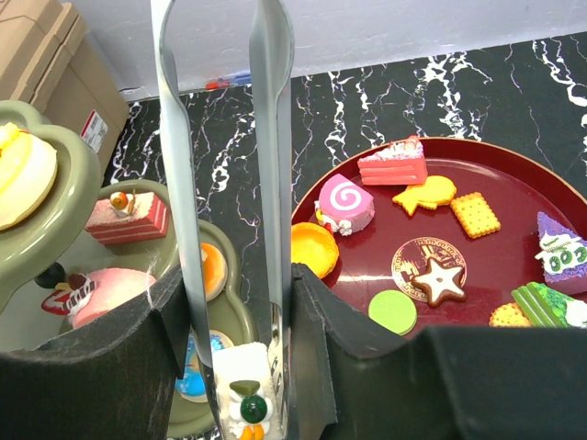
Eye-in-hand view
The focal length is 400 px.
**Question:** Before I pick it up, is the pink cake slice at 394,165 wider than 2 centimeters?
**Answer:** Yes.

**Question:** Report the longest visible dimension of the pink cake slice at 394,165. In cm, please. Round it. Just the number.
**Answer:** 7

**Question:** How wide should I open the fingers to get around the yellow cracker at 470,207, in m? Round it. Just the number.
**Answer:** 0.03

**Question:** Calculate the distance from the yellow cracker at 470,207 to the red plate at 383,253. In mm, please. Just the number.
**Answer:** 100

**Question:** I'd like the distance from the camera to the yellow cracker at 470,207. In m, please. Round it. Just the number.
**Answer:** 0.41

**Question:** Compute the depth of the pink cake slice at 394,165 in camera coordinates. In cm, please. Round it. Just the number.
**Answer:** 43

